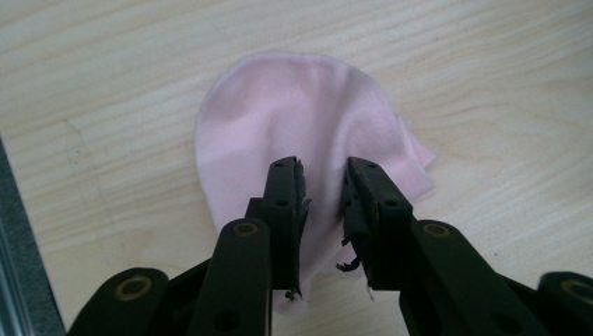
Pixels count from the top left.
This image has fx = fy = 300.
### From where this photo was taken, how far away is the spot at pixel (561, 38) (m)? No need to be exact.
0.13

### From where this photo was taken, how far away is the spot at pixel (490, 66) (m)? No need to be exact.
0.13

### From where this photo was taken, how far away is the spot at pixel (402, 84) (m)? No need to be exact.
0.13

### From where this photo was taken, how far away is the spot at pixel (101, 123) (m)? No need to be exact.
0.13

